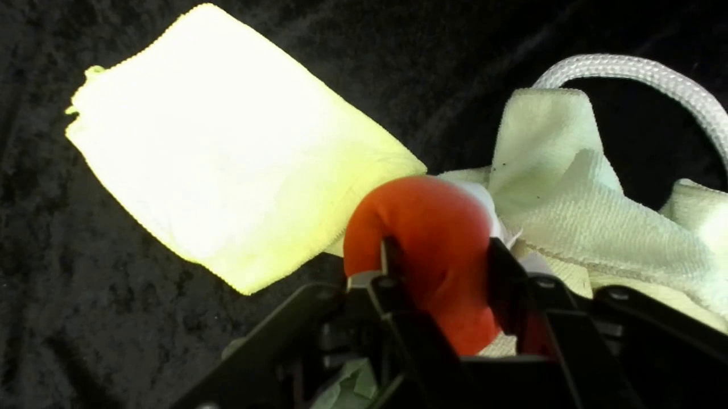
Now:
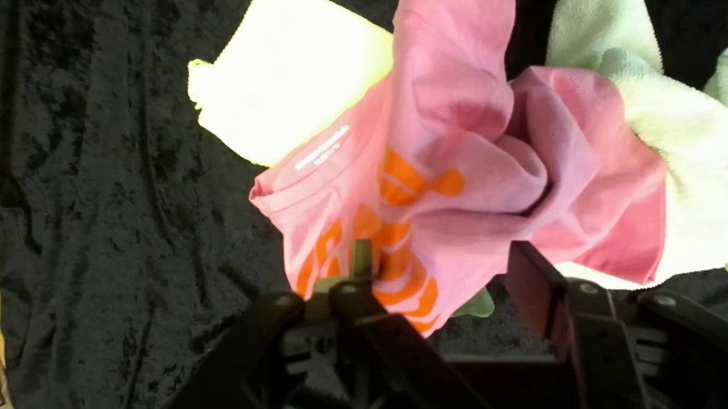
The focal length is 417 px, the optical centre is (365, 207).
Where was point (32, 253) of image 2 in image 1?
out of view
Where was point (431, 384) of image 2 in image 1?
on the gripper
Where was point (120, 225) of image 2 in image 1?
out of view
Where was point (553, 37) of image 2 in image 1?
[503, 134]
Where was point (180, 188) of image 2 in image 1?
[28, 220]
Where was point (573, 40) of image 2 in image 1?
[523, 139]
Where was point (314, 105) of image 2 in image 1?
[222, 146]
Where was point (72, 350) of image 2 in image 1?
out of view
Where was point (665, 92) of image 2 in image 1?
[622, 201]
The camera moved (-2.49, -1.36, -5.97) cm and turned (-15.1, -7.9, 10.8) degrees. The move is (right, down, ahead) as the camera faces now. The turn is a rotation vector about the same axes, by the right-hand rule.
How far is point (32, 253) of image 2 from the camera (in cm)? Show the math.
In image 1: out of view, so can't triangulate
Depth ~ 39.7 cm
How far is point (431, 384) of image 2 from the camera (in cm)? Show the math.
In image 1: it moves with the camera, so can't triangulate
Depth ~ 7.7 cm
